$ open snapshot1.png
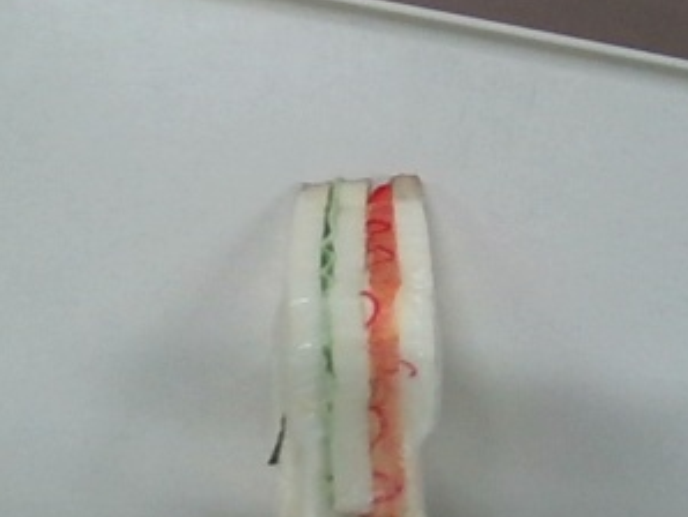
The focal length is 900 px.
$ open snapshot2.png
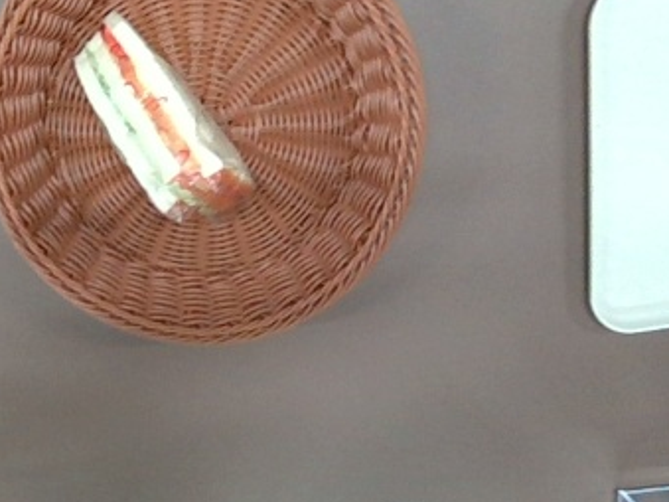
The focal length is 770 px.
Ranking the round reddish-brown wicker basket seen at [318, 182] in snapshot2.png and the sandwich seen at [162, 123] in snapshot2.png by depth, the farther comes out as the round reddish-brown wicker basket.
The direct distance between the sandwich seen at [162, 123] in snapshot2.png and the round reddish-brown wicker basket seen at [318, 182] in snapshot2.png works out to 0.15 m.
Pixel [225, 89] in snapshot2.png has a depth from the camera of 0.53 m.
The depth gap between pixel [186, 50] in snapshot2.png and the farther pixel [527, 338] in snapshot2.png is 0.11 m.
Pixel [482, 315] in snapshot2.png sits 0.62 m from the camera.
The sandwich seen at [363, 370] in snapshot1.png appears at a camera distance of 0.31 m.
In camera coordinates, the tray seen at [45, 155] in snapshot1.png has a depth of 0.35 m.
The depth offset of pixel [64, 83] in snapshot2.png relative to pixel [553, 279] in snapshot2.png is -0.10 m.
